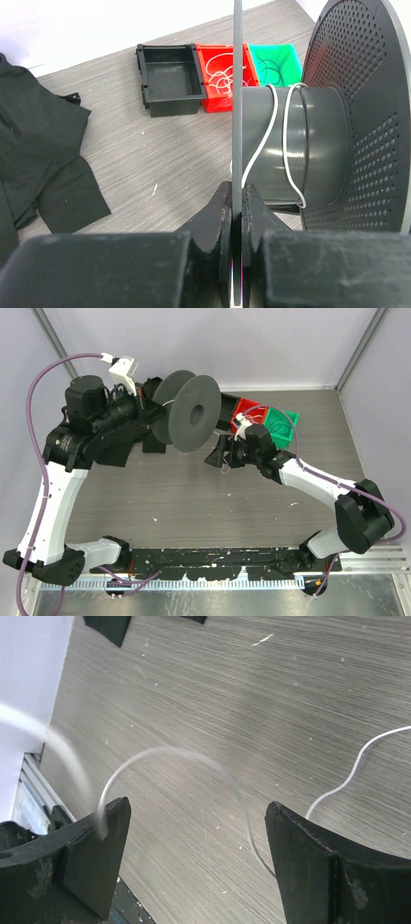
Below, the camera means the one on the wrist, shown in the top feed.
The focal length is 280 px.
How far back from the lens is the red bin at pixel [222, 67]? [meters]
0.698
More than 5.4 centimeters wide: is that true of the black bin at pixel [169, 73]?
yep
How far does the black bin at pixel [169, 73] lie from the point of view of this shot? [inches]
26.0
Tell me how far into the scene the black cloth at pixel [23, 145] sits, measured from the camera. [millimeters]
466
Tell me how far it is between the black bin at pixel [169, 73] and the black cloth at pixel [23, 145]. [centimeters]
32.8
